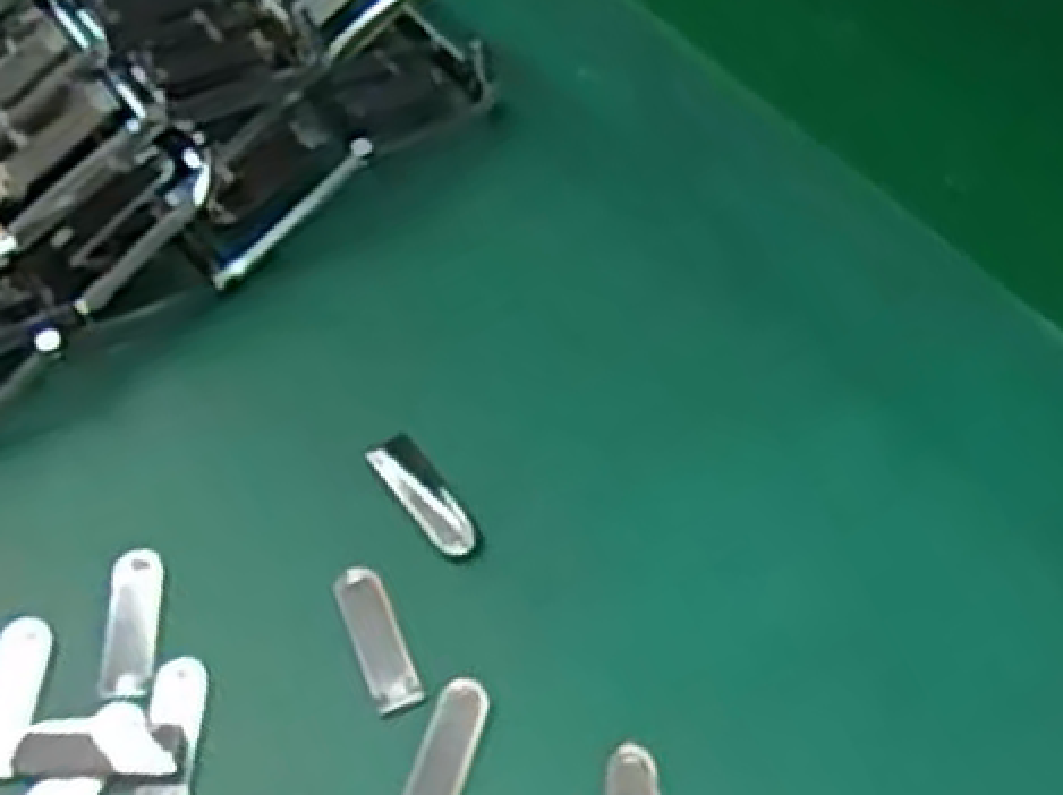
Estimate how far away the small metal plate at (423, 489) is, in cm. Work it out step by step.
Edge pixels: (382, 442), (472, 556)
Actual size ≈ 2.7 cm
Size in the image = sqrt((472 - 382)^2 + (556 - 442)^2) = 145 px
Focal length ≈ 1630 px
Distance = focal length * actual size / size in the image = 1630 * 2.7 / 145 = 30.4 cm
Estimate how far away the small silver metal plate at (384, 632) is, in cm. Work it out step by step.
Edge pixels: (349, 568), (403, 709)
Actual size ≈ 2.7 cm
Size in the image = sqrt((403 - 349)^2 + (709 - 568)^2) = 151 px
Distance = focal length * actual size / size in the image = 1630 * 2.7 / 151 = 29.1 cm
